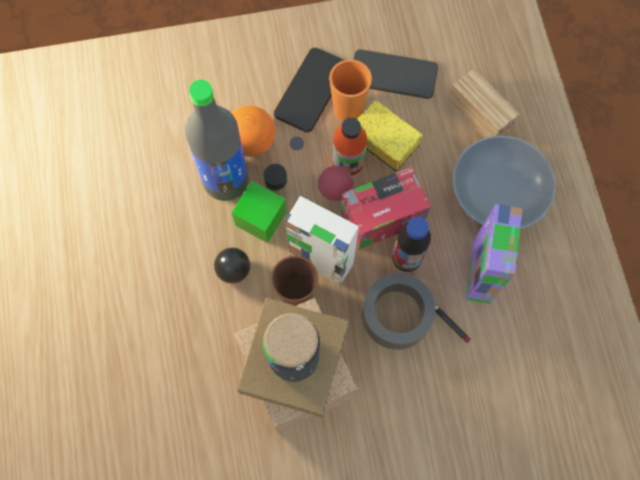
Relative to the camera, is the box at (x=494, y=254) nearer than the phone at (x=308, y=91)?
Yes.
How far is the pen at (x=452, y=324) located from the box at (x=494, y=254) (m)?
0.18
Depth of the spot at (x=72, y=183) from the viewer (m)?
1.31
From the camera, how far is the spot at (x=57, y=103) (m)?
1.36
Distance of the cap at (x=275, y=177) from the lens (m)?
1.29
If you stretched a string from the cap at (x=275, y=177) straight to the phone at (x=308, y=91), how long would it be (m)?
0.17
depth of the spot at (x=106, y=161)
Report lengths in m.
1.33
